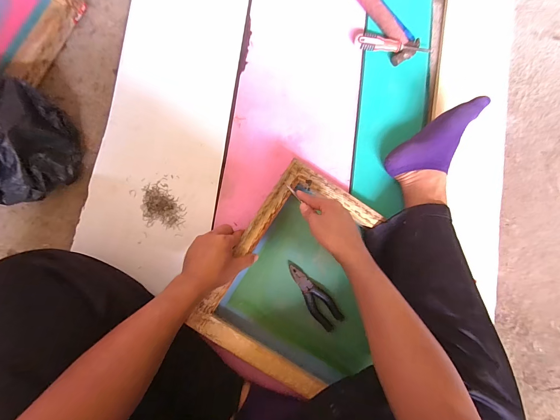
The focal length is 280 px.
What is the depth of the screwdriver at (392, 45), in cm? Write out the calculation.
Edge pixels: (355, 41), (429, 48)
Real size across the view ≈ 17.2 cm
Size in pixels = √((429 − 355)² + (48 − 41)²) = 74 px
Distance = focal length × real size / size in pixels = 280 × 17.2 / 74 = 65.1 cm
